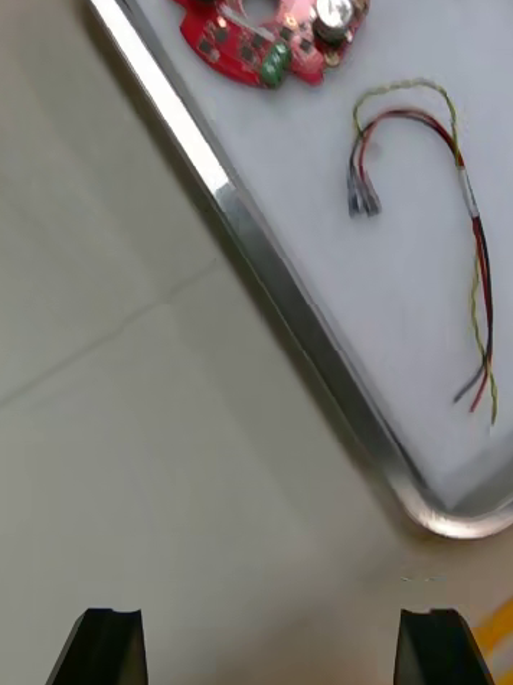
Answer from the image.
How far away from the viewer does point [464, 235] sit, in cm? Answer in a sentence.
Looking through the camera, point [464, 235] is about 28.6 centimetres away.
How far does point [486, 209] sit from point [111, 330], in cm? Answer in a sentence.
Point [486, 209] lies at a distance from point [111, 330] of about 19.6 centimetres.
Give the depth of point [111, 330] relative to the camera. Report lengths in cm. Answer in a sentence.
Point [111, 330] has a depth from the camera of 26.9 centimetres.
